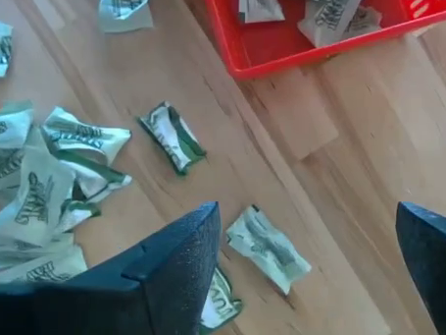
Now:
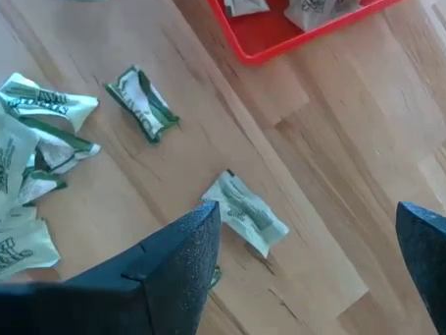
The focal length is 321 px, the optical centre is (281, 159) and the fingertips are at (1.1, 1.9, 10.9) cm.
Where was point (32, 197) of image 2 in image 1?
[70, 226]
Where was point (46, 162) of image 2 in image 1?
[82, 192]
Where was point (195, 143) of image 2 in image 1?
[222, 177]
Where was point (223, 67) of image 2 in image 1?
[252, 100]
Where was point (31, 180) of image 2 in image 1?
[69, 211]
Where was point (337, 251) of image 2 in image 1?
[360, 290]
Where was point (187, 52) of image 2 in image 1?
[216, 85]
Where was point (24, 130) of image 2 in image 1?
[62, 167]
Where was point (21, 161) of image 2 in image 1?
[59, 196]
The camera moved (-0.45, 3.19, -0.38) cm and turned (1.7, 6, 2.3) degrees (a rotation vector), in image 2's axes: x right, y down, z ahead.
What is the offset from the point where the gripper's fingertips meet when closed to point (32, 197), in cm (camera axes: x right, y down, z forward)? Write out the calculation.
In image 1: (70, 226)
Lens distortion: small
Without the rotation = (70, 226) rotated by (-1.7, -6, -2.3) degrees = (20, 252)
Parallax in y = 252 - 197 = 55 px
Pixels from centre = 252 - 159 = 93 px
Depth = (focal length * move down - pixels from centre * move ahead) / parallax = (321 * 3.19 - 93 * (-0.38)) / 55 = (1023.99 - (-35.34)) / 55 = 1059.33 / 55 = 19.3 cm
Right of the camera ~ -15.2 cm
Down from the camera ~ 2.3 cm
From the fingertips = (right, down, depth) - fingertips = (-15.2, 2.3, 19.3) - (1.1, 1.9, 10.9) = (-16.3, 0.4, 8.4) cm
Is that point where the fingertips would close? no
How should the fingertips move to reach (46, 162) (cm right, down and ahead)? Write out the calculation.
In image 1: (82, 192)
Lens distortion: small
Without the rotation = (82, 192) rotated by (-1.7, -6, -2.3) degrees = (33, 214)
Parallax in y = 214 - 162 = 52 px
Pixels from centre = 214 - 159 = 55 px
Depth = (focal length * move down - pixels from centre * move ahead) / parallax = (321 * 3.19 - 55 * (-0.38)) / 52 = (1023.99 - (-20.9)) / 52 = 1044.89 / 52 = 20.1 cm
Right of the camera ~ -15.0 cm
Down from the camera ~ 0.2 cm
From the fingertips = (right, down, depth) - fingertips = (-15.0, 0.2, 20.1) - (1.1, 1.9, 10.9) = (-16.1, -1.7, 9.2) cm
Is that point where the fingertips would close? no
